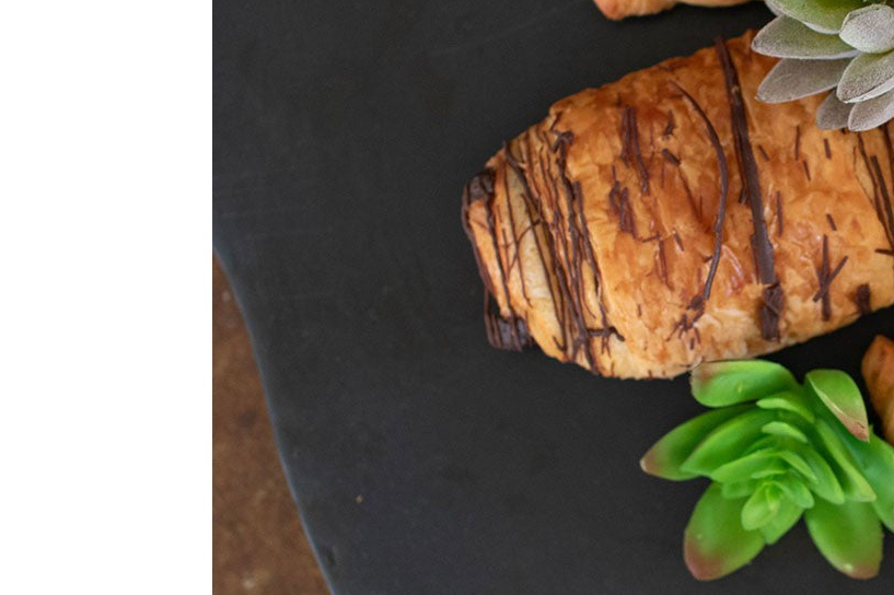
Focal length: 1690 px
Input: From where this photo was taken, how far away is the chocolate drizzled croissant at x=692, y=220? Measure in centimetres. A rough figure will do.
Output: Roughly 41 cm.
Input: Compute the depth of the succulent leaf at x=682, y=445 in camera coordinates. Measure in centimetres. A rough figure will do.
Output: Roughly 42 cm.
Input: the depth at the point at x=766, y=387? Measure in centimetres. A rough figure will do.
Output: Roughly 42 cm.
Input: How far does the point at x=372, y=219 lie from the point of view of this shot? Measure in centimetres. A rough figure will do.
Output: Roughly 46 cm.
Input: Where along the depth axis is the point at x=340, y=493, counting from the camera? Measure in centimetres. A rough figure will do.
Output: Roughly 46 cm.
